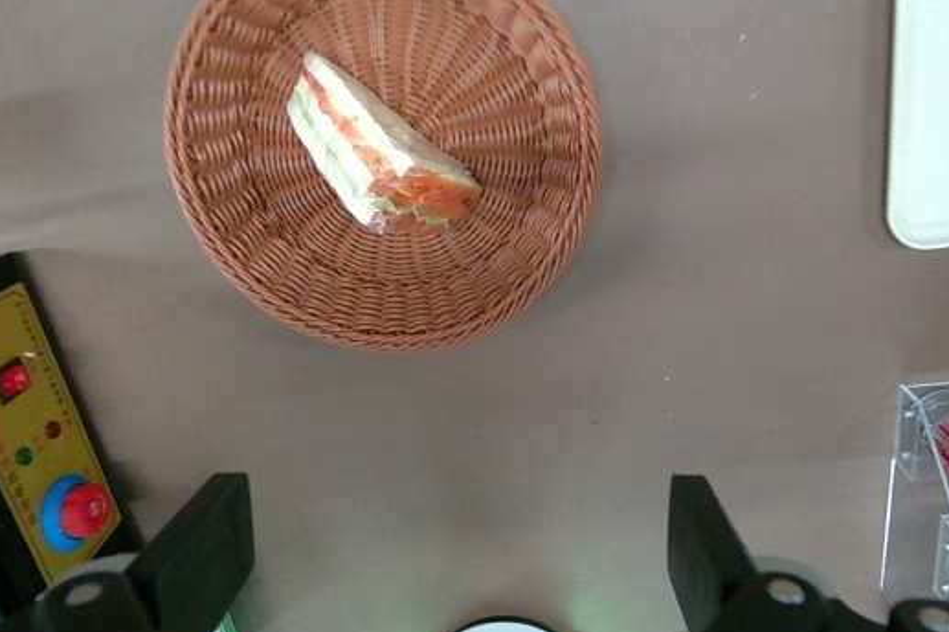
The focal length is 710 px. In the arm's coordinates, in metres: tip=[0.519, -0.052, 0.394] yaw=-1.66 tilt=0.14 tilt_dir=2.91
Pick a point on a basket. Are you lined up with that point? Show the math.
Basket: pixel (230, 237)
Where the gripper would land: (508, 173)
Offset right in the image ≈ -0.198 m
Offset up in the image ≈ -0.039 m
Image right, in the arm's axes = (cos(yaw), sin(yaw)) = (cos(-1.66), sin(-1.66)) = (-0.089, -0.996)
Image up, in the arm's axes = (-sin(yaw), cos(yaw)) = (0.996, -0.089)
Move = offset right · image right + offset up · image up = -0.198 · (-0.089, -0.996) + (-0.039) · (0.996, -0.089) = (-0.021, 0.201) m
Goal = tip + move = (0.519, -0.052) + (-0.021, 0.201) = (0.498, 0.149) m
Length of the move = √((-0.021)² + 0.201²) = 0.202 m
Lined up (within 0.02 m)? 0.202 ≥ 0.02, so no
